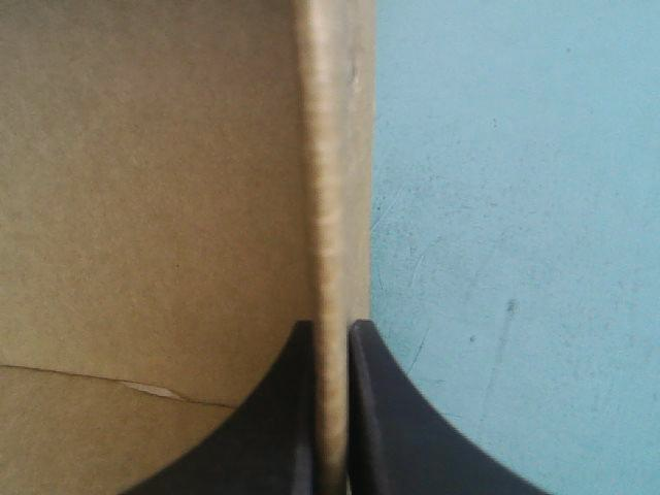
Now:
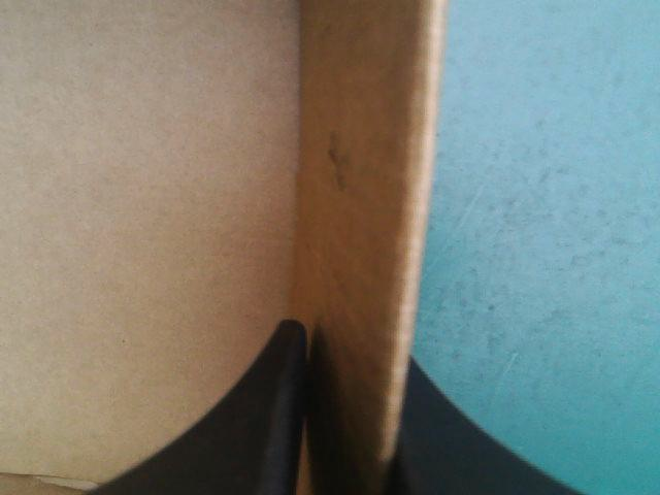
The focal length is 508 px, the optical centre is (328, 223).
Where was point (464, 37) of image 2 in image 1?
[403, 123]
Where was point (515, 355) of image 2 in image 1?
[428, 253]
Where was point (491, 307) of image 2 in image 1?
[417, 231]
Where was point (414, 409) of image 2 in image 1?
on the gripper
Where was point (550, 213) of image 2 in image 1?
[440, 191]
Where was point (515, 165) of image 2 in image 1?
[425, 171]
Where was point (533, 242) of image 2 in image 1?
[434, 203]
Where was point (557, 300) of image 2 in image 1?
[446, 229]
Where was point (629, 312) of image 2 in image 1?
[479, 236]
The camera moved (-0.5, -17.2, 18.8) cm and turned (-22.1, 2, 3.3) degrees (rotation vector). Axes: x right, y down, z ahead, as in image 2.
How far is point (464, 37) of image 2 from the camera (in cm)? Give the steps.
In image 1: (403, 123)
Lens distortion: small
Without the rotation = (403, 123) rotated by (22.1, -2, -3.3) degrees = (383, -113)
Disparity in y = -113 - 37 = -150 px
Pixels from centre = -113 - 223 = -336 px
Depth = (focal length * move down - pixels from centre * move ahead) / disparity = (508 * (-17.2) - (-336) * 18.8) / (-150) = (-8737.6 - (-6316.8)) / (-150) = -2420.8 / (-150) = 16.1 cm
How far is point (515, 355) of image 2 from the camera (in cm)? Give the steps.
In image 1: (428, 253)
Lens distortion: small
Without the rotation = (428, 253) rotated by (22.1, -2, -3.3) degrees = (410, 46)
Disparity in y = 46 - 355 = -309 px
Pixels from centre = 46 - 223 = -177 px
Depth = (focal length * move down - pixels from centre * move ahead) / disparity = (508 * (-17.2) - (-177) * 18.8) / (-309) = (-8737.6 - (-3327.6)) / (-309) = -5410 / (-309) = 17.5 cm
